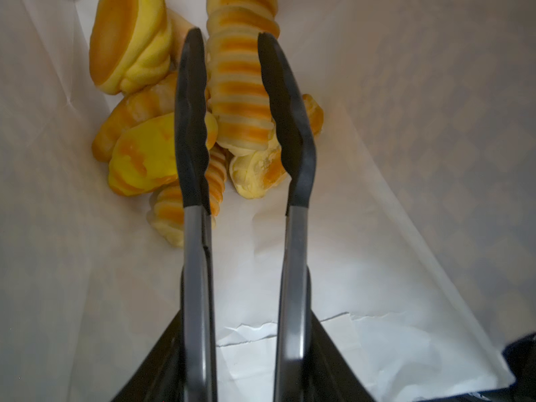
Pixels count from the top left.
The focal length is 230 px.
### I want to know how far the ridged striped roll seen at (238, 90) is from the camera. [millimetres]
199

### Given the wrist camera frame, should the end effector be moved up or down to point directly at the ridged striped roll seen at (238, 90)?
up

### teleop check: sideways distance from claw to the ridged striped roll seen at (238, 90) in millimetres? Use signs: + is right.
-2

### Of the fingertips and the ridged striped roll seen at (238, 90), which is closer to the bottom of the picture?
the fingertips

